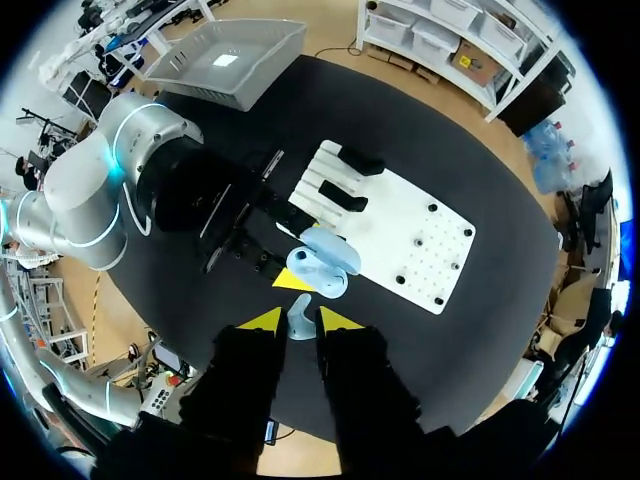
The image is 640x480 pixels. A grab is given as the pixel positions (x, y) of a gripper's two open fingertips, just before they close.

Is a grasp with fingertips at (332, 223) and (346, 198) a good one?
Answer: No

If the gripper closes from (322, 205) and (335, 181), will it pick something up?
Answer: Yes

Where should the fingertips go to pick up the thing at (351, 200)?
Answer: [[334, 212], [348, 187]]

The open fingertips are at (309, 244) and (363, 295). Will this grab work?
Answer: No

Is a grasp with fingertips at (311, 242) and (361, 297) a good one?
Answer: No

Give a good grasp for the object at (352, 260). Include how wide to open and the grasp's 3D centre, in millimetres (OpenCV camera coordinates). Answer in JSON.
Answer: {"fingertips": [[289, 236], [359, 285]], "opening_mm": 71, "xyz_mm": [14, 23, 172]}

